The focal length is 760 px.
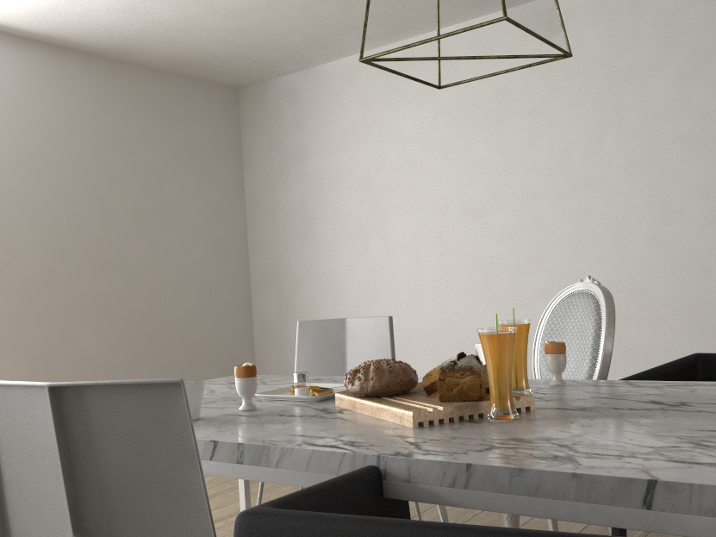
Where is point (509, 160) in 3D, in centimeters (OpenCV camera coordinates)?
(86, -61, 435)

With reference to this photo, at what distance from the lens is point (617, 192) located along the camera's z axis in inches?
157

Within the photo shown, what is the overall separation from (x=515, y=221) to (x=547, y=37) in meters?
2.95

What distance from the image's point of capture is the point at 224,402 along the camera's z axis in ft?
6.10

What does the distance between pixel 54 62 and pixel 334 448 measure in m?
3.89

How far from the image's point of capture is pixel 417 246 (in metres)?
4.71

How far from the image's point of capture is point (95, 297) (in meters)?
4.48

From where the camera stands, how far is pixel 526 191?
429 cm

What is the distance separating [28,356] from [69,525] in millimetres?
3442

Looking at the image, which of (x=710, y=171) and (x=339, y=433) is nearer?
(x=339, y=433)

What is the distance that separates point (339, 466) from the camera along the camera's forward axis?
1.19 meters

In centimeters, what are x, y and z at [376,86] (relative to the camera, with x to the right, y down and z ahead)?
(12, -116, 487)

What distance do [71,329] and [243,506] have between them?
228 cm

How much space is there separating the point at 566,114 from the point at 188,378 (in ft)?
9.40

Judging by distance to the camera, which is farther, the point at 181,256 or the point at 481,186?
the point at 181,256

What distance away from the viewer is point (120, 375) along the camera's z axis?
4.59 m

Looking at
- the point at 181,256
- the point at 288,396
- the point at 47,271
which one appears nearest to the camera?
the point at 288,396

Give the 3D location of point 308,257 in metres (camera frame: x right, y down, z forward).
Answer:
(-0.34, -0.08, 5.23)

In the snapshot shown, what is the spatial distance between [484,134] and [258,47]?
58.7 inches

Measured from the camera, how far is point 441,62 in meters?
4.60

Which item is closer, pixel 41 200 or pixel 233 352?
pixel 41 200

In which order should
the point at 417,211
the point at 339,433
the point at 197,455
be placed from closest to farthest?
the point at 197,455 < the point at 339,433 < the point at 417,211

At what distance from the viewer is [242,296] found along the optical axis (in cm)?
547
